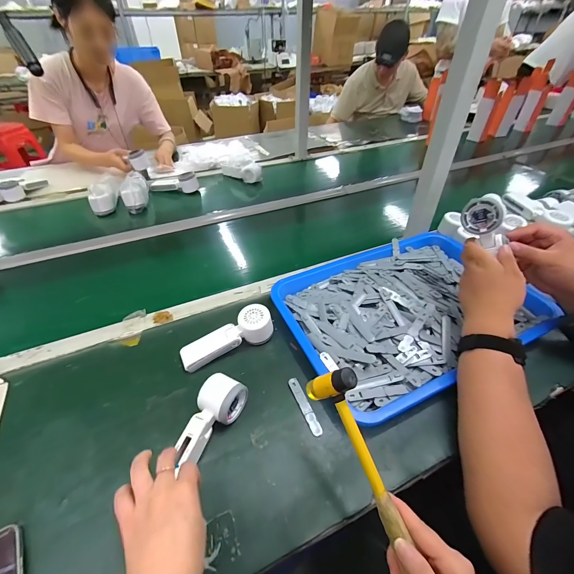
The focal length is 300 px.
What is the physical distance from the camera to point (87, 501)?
375 millimetres

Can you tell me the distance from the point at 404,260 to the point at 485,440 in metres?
0.378

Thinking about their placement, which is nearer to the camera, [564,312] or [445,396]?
[445,396]

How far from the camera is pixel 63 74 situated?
1090mm

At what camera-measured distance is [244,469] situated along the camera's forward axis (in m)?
0.397

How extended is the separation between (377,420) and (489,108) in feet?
5.031

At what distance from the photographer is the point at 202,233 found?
1686 millimetres

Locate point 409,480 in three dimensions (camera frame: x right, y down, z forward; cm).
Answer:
(16.2, 25.5, 38.9)

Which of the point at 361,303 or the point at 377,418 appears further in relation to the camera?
the point at 361,303

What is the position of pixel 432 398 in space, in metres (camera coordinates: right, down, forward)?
(0.221, 0.170, 0.448)

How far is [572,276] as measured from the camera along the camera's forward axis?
1.511 feet

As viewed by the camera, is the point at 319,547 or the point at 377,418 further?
the point at 319,547

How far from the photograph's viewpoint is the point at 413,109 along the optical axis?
1.668 meters

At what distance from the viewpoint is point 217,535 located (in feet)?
1.142

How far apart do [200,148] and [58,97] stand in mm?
540

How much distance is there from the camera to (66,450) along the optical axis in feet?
1.358

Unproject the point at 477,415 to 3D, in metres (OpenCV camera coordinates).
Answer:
(0.244, 0.164, 0.378)

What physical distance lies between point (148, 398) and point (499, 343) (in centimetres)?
52.8

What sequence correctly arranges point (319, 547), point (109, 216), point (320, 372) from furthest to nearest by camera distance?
1. point (109, 216)
2. point (319, 547)
3. point (320, 372)

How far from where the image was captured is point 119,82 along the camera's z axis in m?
1.197

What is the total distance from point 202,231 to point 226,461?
4.783 ft

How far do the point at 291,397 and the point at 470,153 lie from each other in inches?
62.83

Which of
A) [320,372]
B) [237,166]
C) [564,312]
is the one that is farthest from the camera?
[237,166]
